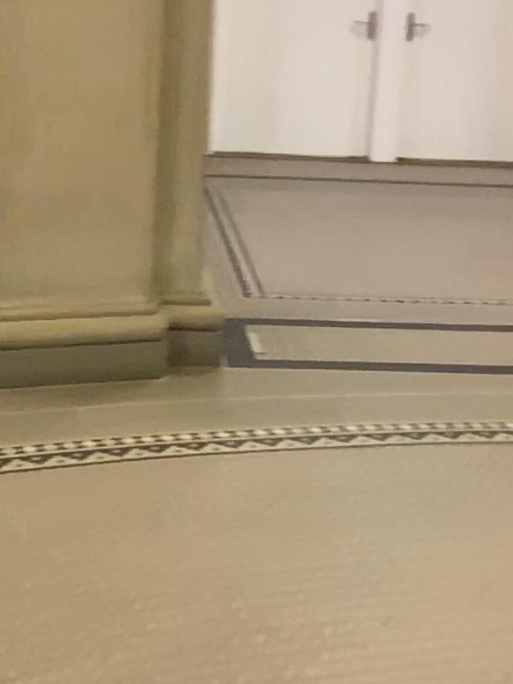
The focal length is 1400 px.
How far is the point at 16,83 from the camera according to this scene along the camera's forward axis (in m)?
4.66

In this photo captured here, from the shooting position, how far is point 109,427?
4.43 metres

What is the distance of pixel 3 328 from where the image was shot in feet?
15.9

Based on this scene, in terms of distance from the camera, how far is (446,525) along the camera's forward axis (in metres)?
3.83

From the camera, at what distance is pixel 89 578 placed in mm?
3399

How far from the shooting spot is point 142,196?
4906 mm

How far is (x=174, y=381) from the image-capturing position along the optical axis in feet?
16.1
